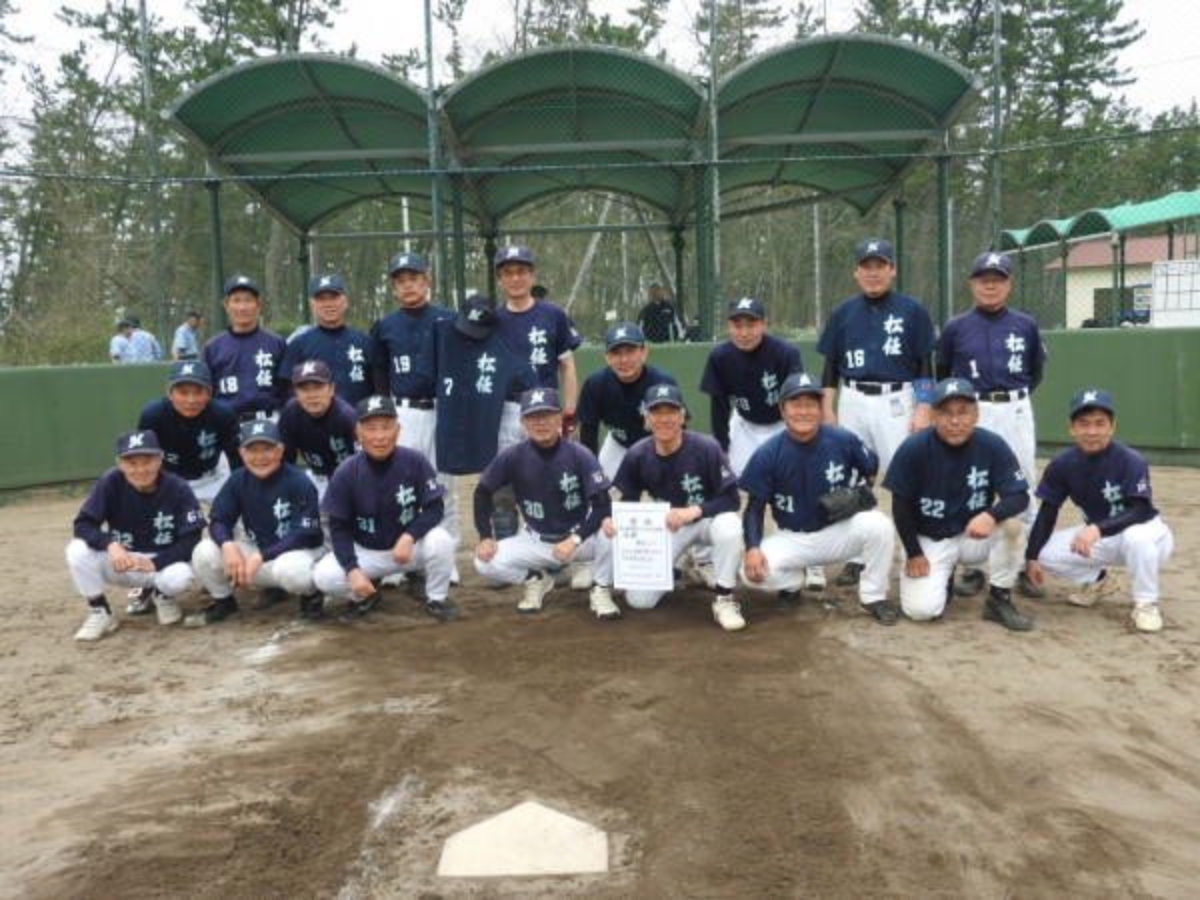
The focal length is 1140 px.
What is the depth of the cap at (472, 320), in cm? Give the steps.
Endpoints: (488, 298), (464, 335)
Actual span ≈ 22.1 cm
Apparent span = √((488 - 464)² + (335 - 298)²) = 44 px
Depth = focal length × actual span / apparent span = 1140 × 22.1 / 44 = 572.6 cm
